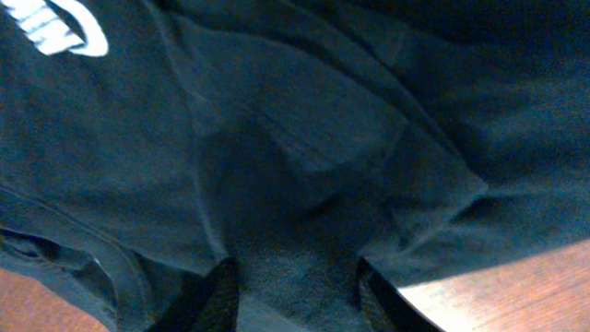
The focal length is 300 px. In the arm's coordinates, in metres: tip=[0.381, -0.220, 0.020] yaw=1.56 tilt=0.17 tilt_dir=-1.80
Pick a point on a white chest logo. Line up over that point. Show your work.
White chest logo: pixel (64, 29)
Where the gripper would land: (296, 258)
Gap right in the image ≈ -0.078 m
Gap up in the image ≈ 0.070 m
Image right, in the arm's axes = (cos(yaw), sin(yaw)) = (cos(1.56), sin(1.56)) = (0.011, 1.000)
Image up, in the arm's axes = (-sin(yaw), cos(yaw)) = (-1.000, 0.011)
Move = gap right · image right + gap up · image up = -0.078 · (0.011, 1.000) + 0.070 · (-1.000, 0.011) = (-0.071, -0.077) m
Target = tip + move = (0.381, -0.220) + (-0.071, -0.077) = (0.310, -0.297) m
Length of the move = √((-0.071)² + (-0.077)²) = 0.105 m
Lined up before the move (within 0.02 m)? 0.105 ≥ 0.02, so no
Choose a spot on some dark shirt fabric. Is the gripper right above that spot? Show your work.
Dark shirt fabric: pixel (304, 185)
Where the gripper would land: (296, 258)
Gap right in the image ≈ 0.001 m
Gap up in the image ≈ 0.021 m
Image right, in the arm's axes = (cos(yaw), sin(yaw)) = (cos(1.56), sin(1.56)) = (0.011, 1.000)
Image up, in the arm's axes = (-sin(yaw), cos(yaw)) = (-1.000, 0.011)
Move = gap right · image right + gap up · image up = 0.001 · (0.011, 1.000) + 0.021 · (-1.000, 0.011) = (-0.021, 0.001) m
Target = tip + move = (0.381, -0.220) + (-0.021, 0.001) = (0.360, -0.219) m
Length of the move = √((-0.021)² + 0.001²) = 0.021 m
Lined up (within 0.02 m)? 0.021 ≥ 0.02, so no
